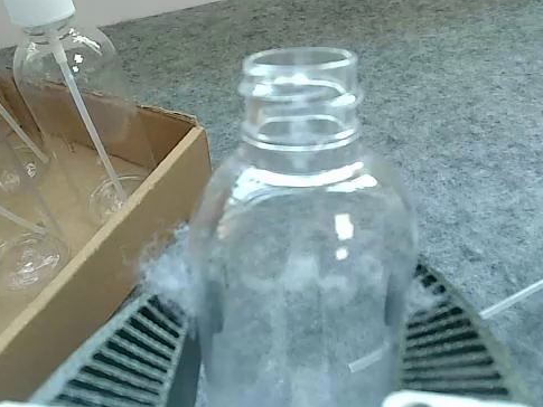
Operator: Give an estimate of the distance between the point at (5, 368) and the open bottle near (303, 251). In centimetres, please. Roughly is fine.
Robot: ~12 centimetres
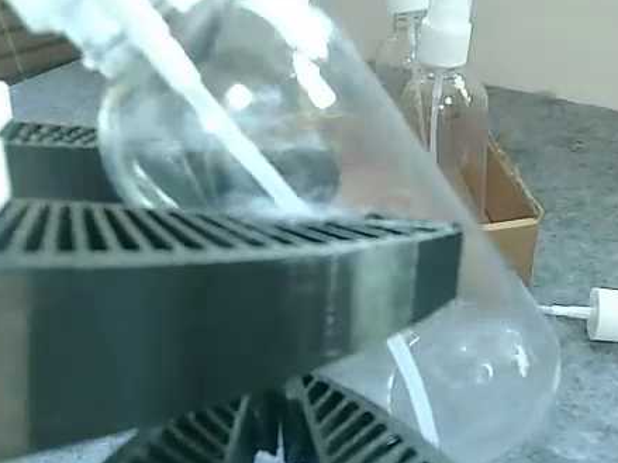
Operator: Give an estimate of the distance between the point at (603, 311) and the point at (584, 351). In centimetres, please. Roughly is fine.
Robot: ~2 centimetres
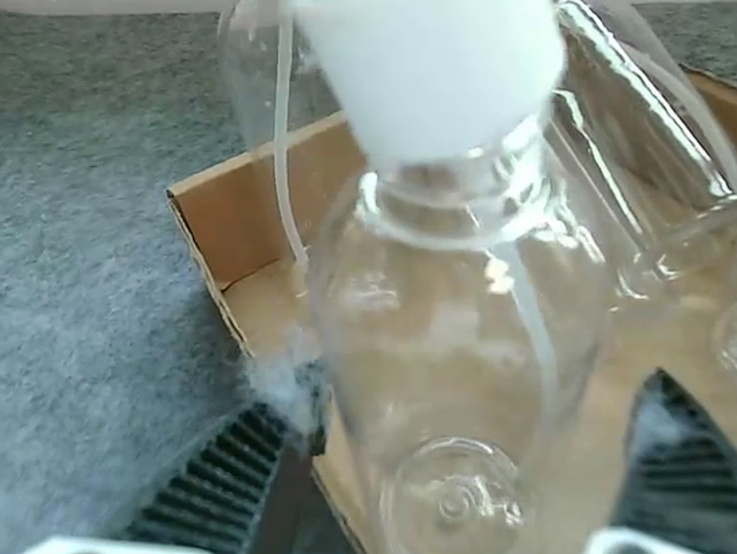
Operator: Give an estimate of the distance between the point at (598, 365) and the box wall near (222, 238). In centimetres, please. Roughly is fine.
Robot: ~12 centimetres
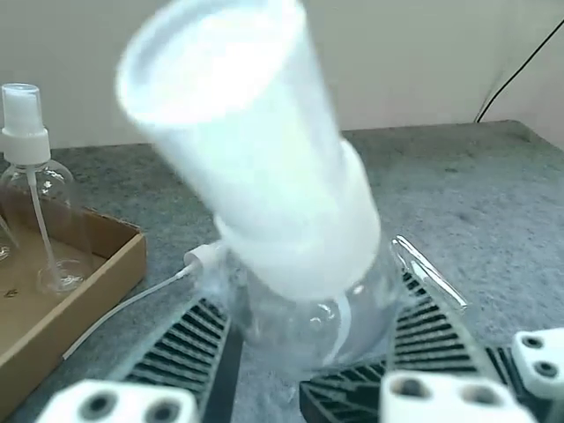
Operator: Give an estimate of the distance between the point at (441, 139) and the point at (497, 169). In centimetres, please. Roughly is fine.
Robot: ~8 centimetres
